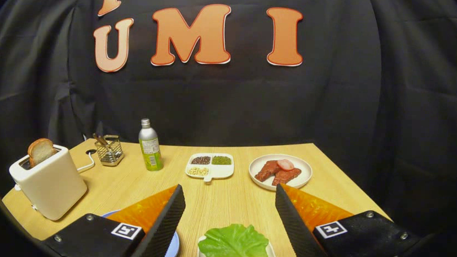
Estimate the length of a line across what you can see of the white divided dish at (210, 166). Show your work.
Physical size ~ 15.7 cm
Opposite edges: (186, 167), (234, 167)
Size in pixels = 234 - 186 = 48 px
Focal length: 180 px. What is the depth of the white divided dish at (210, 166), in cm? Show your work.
Depth = focal length * physical size / size in pixels = 180 * 15.7 / 48 = 58.9 cm
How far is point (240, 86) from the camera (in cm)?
75.2
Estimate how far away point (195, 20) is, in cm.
66.9
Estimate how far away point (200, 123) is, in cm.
81.1
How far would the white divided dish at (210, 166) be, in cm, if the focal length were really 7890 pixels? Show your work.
Depth = focal length * physical size / size in pixels = 7890 * 15.7 / 48 = 2580.7 cm
